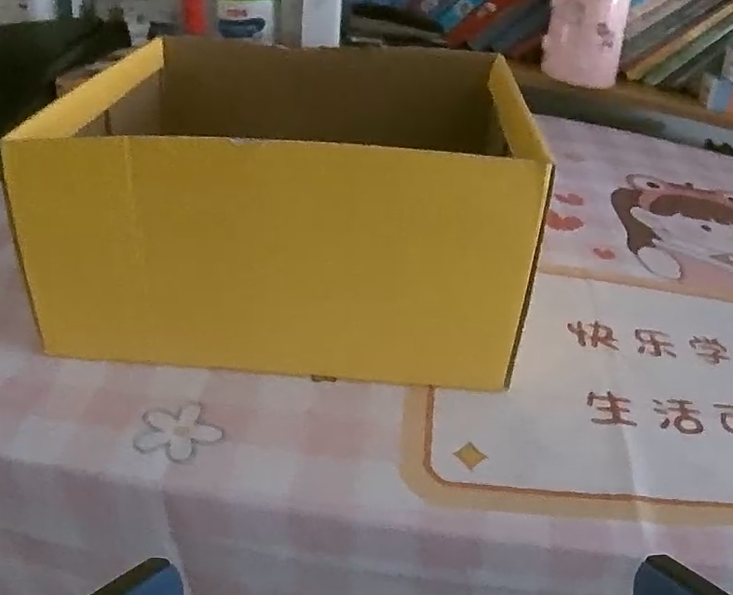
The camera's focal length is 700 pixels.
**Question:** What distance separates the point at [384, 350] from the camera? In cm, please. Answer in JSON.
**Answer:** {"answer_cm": 31.8}

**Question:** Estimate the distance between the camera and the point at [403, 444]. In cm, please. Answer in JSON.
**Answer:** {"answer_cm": 29.5}

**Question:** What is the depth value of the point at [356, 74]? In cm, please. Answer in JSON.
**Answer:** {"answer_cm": 45.1}

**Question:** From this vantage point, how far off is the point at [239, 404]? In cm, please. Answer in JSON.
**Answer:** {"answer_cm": 31.0}

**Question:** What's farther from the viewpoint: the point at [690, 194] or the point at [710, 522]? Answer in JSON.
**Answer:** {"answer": "point at [690, 194]"}

